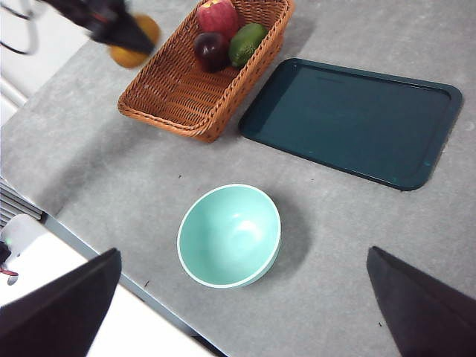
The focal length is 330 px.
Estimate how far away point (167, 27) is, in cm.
72.7
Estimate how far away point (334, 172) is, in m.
0.426
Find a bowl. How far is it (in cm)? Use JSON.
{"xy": [229, 235], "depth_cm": 42.0}
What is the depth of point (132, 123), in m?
0.598
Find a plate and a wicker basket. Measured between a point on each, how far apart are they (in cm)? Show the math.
Plate: pixel (349, 123), depth ≈ 45.1 cm
Wicker basket: pixel (187, 97), depth ≈ 57.4 cm
Difference in the image plane ≈ 24.8 cm
Depth difference = 57.4 - 45.1 = 12.3 cm
Distance = √(difference in the image plane² + depth difference²) = √(24.8² + 12.3²) = 27.7 cm
